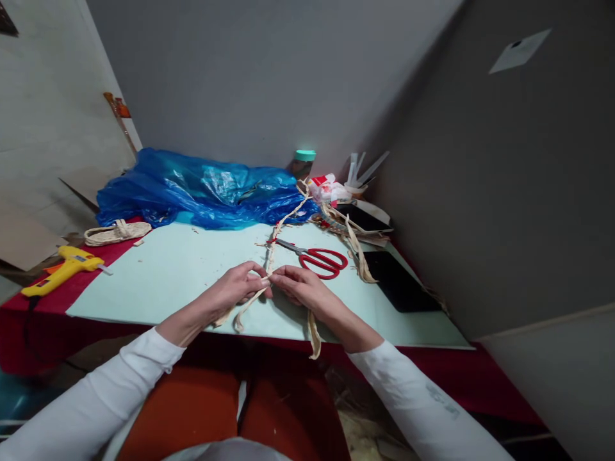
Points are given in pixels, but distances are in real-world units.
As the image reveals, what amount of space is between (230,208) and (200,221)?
95 mm

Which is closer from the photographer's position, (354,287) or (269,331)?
(269,331)

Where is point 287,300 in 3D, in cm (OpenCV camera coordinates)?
(-3.4, 15.0, 32.4)

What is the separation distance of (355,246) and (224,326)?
12.84 inches

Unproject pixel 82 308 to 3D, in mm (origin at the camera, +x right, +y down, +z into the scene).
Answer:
(-332, 158, 224)

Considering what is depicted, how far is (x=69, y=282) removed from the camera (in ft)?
0.81

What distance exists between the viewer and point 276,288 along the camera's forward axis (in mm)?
336

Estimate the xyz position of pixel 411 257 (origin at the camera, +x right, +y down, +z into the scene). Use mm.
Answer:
(214, 77, 500)

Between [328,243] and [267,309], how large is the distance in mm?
248

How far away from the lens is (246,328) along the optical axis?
0.27 m

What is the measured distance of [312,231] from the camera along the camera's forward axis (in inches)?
20.61

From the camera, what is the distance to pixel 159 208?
1.442ft

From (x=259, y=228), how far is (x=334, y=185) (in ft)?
0.94

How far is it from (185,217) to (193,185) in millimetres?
119

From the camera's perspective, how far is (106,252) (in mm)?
315

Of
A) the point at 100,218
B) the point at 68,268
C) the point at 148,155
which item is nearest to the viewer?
the point at 68,268

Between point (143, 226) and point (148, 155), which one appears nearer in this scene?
point (143, 226)

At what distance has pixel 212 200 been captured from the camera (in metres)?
0.51

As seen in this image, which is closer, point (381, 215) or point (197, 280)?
point (197, 280)

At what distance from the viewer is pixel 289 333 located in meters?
0.29

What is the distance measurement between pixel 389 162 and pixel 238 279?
0.63 meters

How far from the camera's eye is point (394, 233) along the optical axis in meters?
0.56

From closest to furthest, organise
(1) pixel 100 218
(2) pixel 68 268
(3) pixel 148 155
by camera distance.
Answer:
1. (2) pixel 68 268
2. (1) pixel 100 218
3. (3) pixel 148 155
